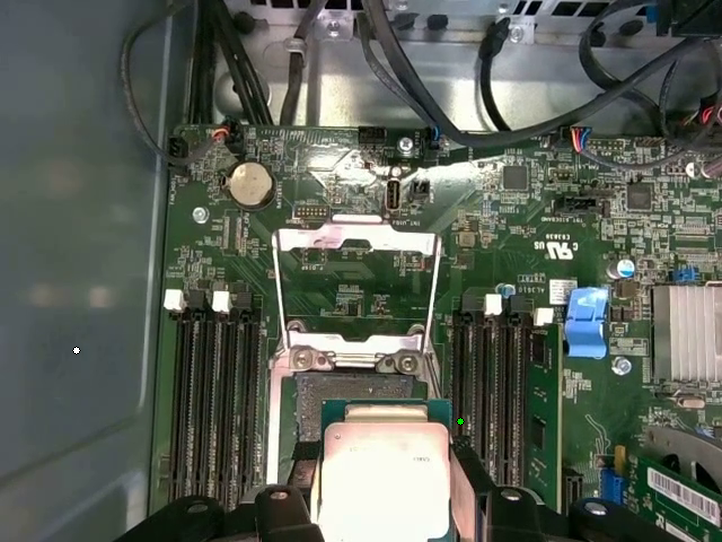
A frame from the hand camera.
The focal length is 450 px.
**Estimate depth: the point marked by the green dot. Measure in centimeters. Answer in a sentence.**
Measured from the camera, the point marked by the green dot is 19.6 centimeters away.

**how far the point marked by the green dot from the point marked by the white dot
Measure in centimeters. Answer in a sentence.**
The real-world distance between the point marked by the green dot and the point marked by the white dot is approximately 15.3 centimeters.

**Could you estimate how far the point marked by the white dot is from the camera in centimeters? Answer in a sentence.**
The range from the camera to the point marked by the white dot is 14.9 centimeters.

